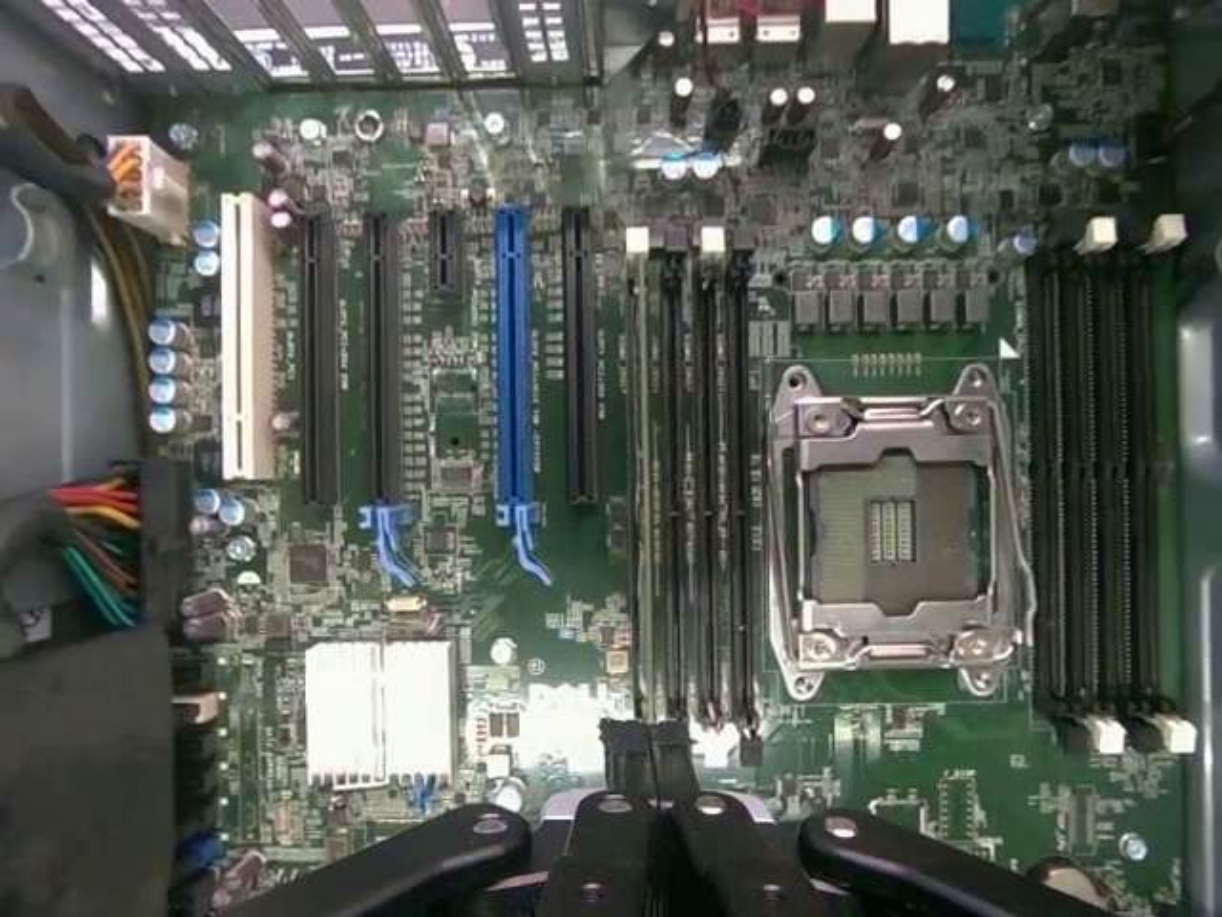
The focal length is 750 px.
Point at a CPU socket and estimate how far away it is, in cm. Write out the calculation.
Location: (898, 564)
Edge pixels: (895, 396), (901, 667)
Apparent size = sqrt((901 - 895)^2 + (667 - 396)^2) = 271 px
Real size ≈ 8.3 cm
Distance = focal length * real size / apparent size = 750 * 8.3 / 271 = 23.0 cm
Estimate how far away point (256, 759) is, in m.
0.237
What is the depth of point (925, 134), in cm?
23.5
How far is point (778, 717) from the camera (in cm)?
23.4
